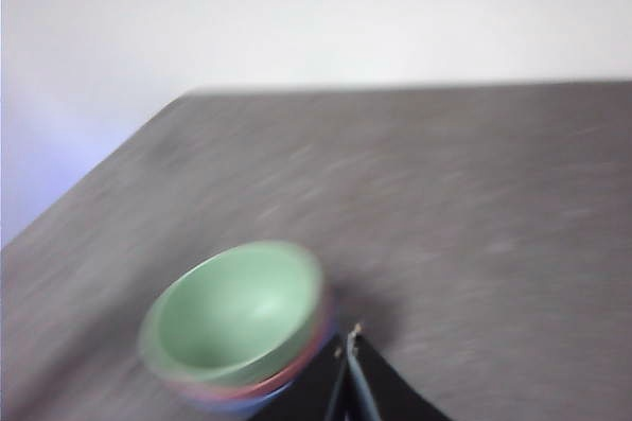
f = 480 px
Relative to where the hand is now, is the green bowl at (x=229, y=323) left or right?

left

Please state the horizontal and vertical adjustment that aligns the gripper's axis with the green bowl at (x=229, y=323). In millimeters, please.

120 left, 172 down

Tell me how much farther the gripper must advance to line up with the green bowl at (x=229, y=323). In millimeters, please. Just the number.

314

